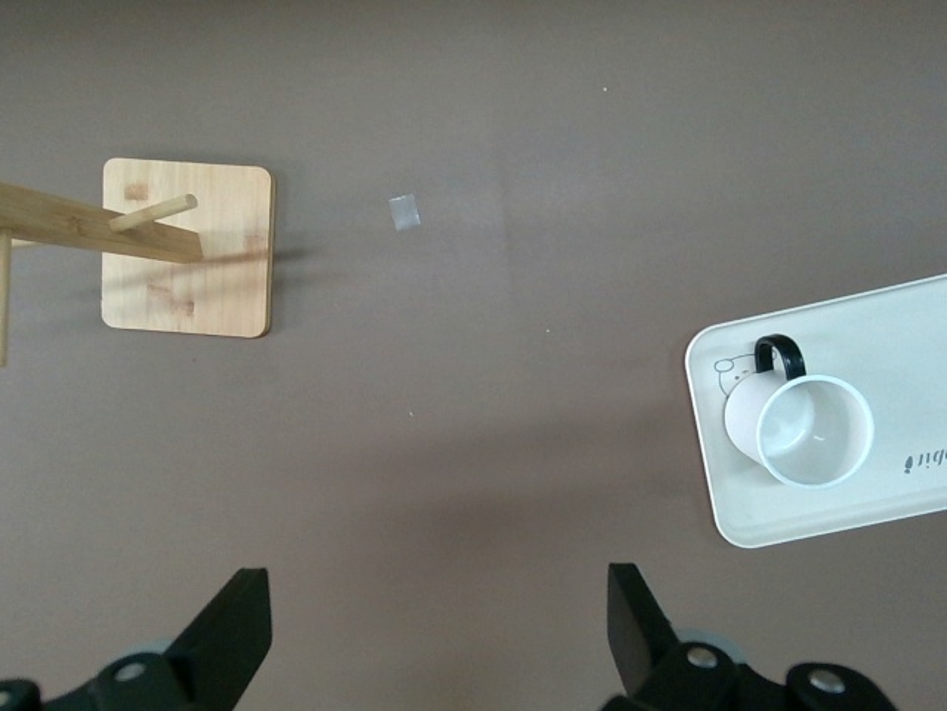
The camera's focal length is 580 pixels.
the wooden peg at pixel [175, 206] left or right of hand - Left
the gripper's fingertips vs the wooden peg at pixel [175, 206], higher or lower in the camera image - Lower
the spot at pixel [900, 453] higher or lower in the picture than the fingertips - Higher
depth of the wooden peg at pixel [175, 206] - 38.8 centimeters
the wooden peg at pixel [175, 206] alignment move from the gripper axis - Left: 19.6 centimeters and up: 14.8 centimeters
